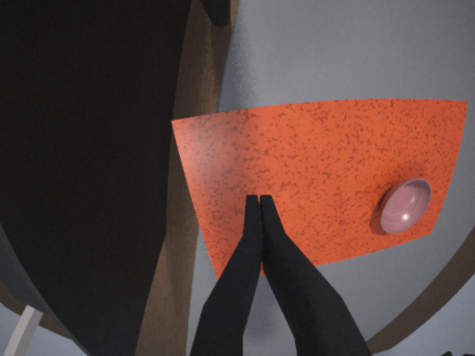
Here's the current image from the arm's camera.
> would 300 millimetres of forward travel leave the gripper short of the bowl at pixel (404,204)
No.
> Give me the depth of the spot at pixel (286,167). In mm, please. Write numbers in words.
Two hundred seventy-two millimetres.
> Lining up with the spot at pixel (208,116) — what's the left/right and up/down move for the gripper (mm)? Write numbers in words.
Left: forty-two millimetres, then up: twenty-five millimetres.
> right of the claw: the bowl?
Yes.
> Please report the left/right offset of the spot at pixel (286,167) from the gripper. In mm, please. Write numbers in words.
Right: forty-seven millimetres.
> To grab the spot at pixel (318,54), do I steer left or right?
Right.
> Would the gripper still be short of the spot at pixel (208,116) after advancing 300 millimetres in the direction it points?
No.
